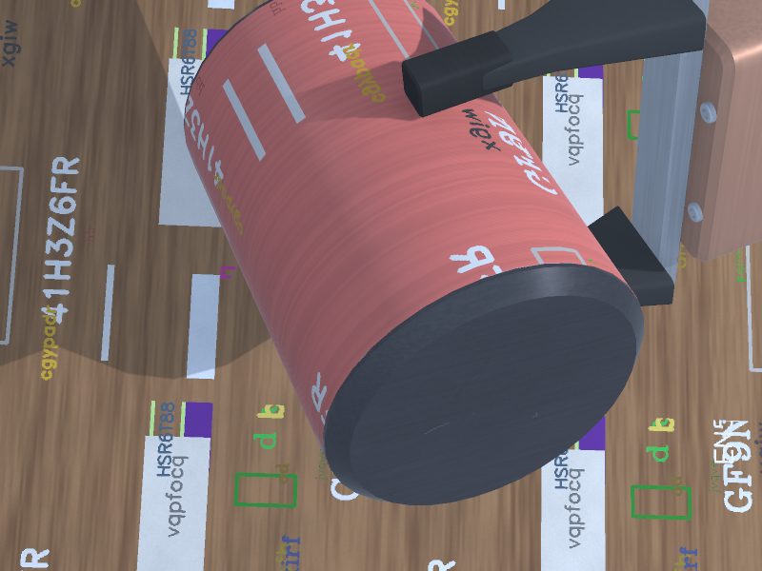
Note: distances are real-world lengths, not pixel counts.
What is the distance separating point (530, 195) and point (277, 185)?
55 millimetres

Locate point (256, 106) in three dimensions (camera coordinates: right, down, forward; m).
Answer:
(-0.028, -0.041, 0.300)

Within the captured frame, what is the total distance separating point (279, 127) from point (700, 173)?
0.340 feet

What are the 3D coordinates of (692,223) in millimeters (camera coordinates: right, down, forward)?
(79, -16, 335)

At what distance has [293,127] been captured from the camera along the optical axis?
0.953ft

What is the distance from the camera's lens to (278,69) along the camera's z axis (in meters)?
0.301

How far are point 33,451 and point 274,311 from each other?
39.5 cm

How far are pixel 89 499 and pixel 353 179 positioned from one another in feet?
1.349

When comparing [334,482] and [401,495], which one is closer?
[401,495]

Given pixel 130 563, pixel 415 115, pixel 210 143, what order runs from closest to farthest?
pixel 415 115, pixel 210 143, pixel 130 563

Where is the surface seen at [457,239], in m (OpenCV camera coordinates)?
(0.015, -0.009, 0.260)

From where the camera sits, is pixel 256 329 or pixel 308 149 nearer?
pixel 308 149

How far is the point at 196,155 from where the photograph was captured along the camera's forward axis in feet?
1.065

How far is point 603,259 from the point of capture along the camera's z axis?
27.1cm

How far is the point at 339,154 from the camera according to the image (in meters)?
0.280

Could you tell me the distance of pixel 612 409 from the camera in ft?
2.185

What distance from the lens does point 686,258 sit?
68.4 centimetres

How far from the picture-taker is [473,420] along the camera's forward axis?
278 mm

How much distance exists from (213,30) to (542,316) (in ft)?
1.542

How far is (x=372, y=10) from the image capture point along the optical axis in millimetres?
310

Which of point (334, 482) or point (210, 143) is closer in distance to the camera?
point (210, 143)

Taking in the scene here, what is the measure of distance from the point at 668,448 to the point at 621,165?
0.148 m

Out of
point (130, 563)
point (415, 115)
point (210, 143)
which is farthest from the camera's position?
point (130, 563)
